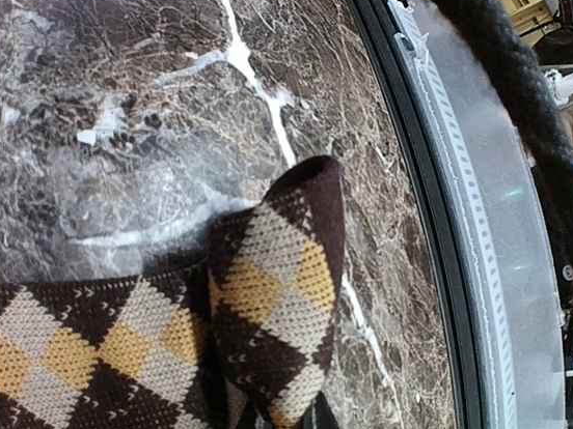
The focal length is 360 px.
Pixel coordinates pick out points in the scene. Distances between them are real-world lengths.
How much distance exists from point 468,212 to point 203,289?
0.23 metres

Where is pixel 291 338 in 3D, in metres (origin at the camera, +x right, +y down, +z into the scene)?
(0.001, 0.029, 0.080)

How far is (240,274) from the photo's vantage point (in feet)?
0.26

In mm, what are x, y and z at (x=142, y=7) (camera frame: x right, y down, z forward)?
(-55, -80, 113)

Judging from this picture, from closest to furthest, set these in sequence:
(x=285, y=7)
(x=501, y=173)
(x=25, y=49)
(x=25, y=49), (x=285, y=7), (x=501, y=173)

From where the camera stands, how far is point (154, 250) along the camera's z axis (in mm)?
96

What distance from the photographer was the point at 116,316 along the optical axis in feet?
0.25

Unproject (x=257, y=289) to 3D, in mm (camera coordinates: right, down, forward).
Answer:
(-6, 17, 79)

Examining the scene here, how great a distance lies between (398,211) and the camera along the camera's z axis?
0.19 m

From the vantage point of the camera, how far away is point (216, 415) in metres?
0.09

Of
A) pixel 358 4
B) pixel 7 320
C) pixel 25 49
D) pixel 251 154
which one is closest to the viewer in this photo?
pixel 7 320

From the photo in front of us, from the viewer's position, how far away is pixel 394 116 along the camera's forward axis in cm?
21.7

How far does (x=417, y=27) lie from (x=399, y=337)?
309 mm

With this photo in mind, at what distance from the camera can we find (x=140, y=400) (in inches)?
2.95

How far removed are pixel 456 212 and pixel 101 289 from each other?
23.6cm

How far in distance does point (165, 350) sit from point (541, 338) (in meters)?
0.47

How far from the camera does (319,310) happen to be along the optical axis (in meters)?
0.08

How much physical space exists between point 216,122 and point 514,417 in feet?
1.14

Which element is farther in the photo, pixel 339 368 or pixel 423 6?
pixel 423 6

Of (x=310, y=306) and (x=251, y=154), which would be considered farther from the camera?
(x=251, y=154)

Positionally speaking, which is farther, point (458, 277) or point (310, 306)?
point (458, 277)

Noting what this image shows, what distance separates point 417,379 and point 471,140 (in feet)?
0.82

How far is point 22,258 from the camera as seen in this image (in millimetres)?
71
